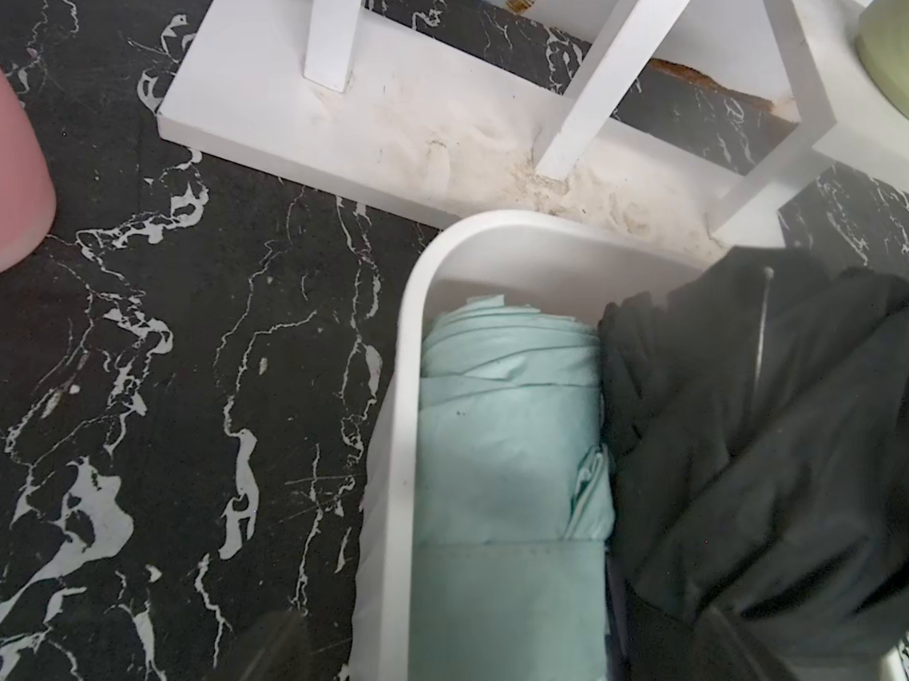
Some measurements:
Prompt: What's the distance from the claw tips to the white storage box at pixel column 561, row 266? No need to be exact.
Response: 128 millimetres.

